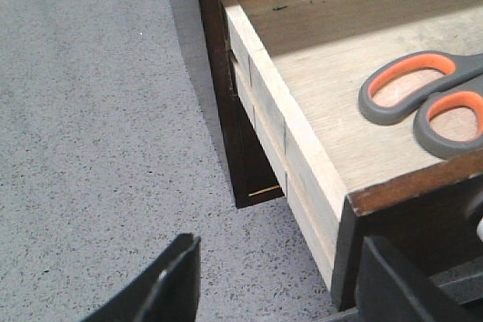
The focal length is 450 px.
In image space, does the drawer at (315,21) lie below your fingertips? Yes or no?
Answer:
no
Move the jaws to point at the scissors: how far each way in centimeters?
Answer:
12.2 centimetres to the right, 0.9 centimetres up
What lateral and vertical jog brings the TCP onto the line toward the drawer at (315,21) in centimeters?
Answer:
2.9 centimetres to the right, 3.8 centimetres up
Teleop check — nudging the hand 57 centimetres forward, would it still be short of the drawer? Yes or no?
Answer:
no
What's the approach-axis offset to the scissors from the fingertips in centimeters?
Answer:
~17.2 centimetres
